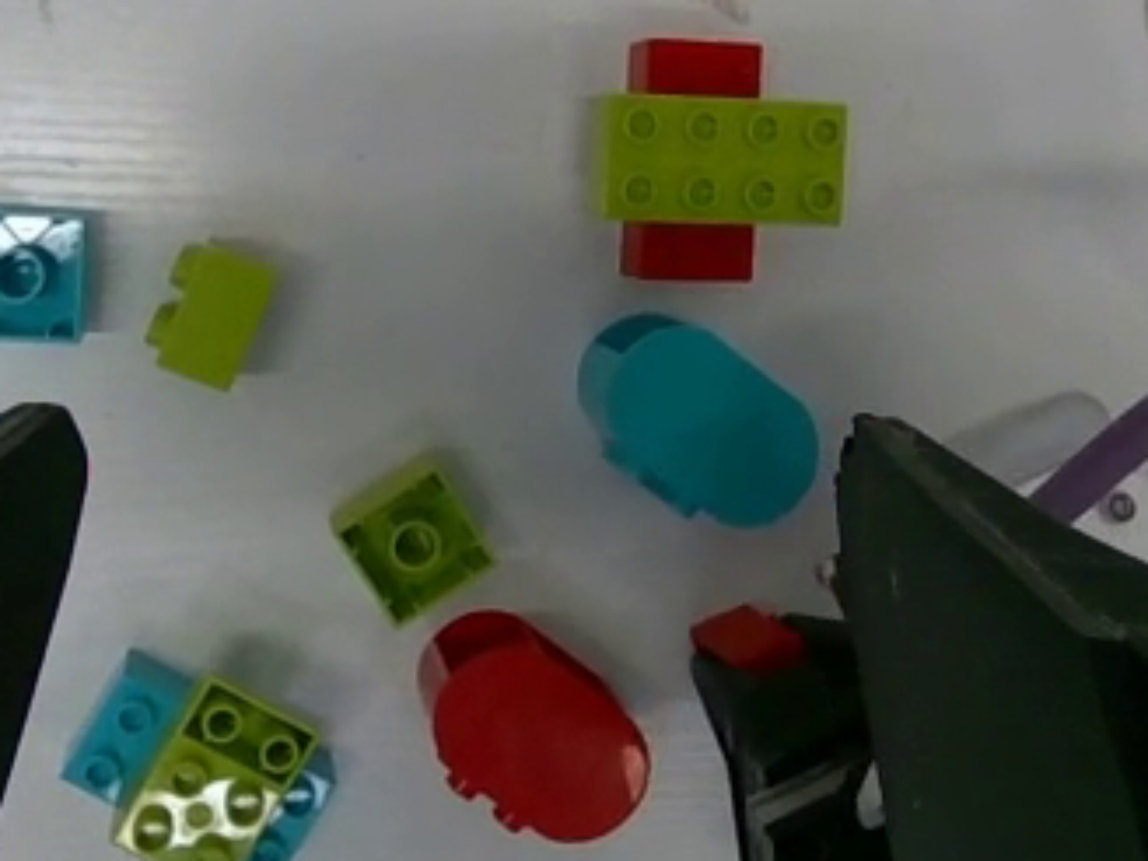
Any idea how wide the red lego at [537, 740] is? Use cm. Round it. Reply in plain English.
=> Probably around 4 centimeters.
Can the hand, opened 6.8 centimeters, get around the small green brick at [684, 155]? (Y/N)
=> Y
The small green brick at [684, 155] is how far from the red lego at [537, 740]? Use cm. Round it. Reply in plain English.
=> They're about 15 centimeters apart.
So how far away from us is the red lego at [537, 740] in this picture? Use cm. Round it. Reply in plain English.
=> It's roughly 35 centimeters from the lens.
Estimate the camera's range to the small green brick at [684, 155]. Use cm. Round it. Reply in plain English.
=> Looks like 34 centimeters.
